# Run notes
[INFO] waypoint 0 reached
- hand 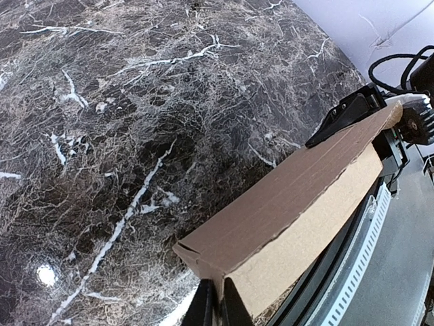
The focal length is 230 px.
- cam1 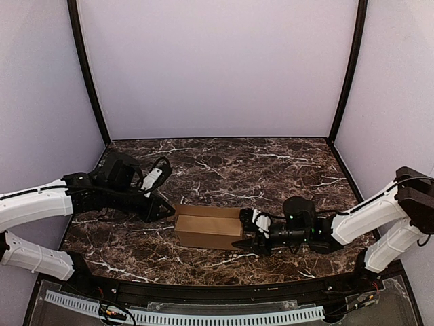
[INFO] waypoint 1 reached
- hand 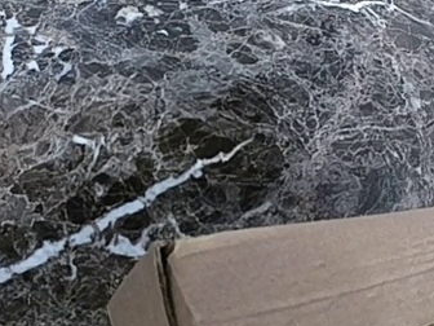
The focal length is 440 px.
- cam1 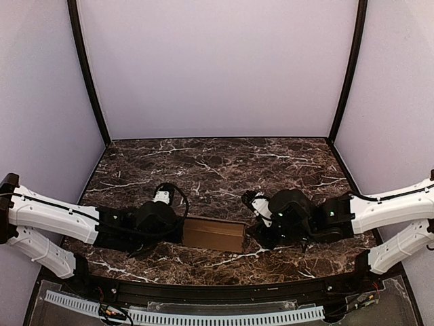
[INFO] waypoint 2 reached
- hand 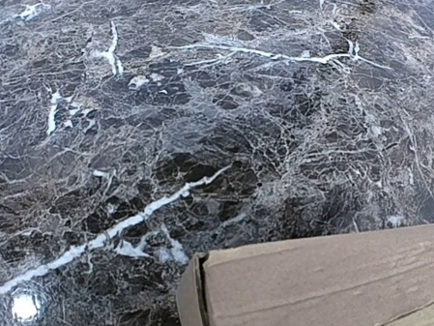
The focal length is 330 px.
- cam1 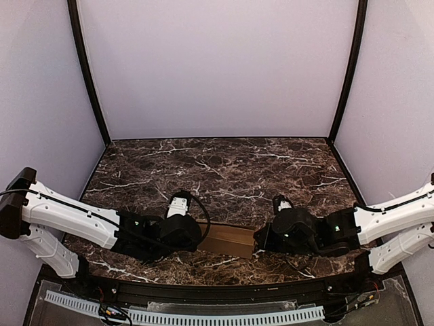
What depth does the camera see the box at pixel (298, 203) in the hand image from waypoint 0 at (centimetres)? approx. 13.6 centimeters
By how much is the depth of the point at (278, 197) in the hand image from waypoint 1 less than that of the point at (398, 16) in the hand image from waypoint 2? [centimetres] 14.1 centimeters
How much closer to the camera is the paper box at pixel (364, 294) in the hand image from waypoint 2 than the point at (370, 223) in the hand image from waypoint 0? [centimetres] 26.8 centimeters
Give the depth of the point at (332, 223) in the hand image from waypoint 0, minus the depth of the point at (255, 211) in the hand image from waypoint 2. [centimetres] -6.7 centimeters
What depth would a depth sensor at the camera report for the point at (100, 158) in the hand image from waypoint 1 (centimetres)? approx. 20.5 centimeters
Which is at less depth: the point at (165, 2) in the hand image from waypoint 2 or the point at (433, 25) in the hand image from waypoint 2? the point at (165, 2) in the hand image from waypoint 2
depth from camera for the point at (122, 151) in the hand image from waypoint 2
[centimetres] approx. 22.0 centimeters
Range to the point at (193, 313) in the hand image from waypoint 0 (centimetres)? approx. 6.5 centimeters
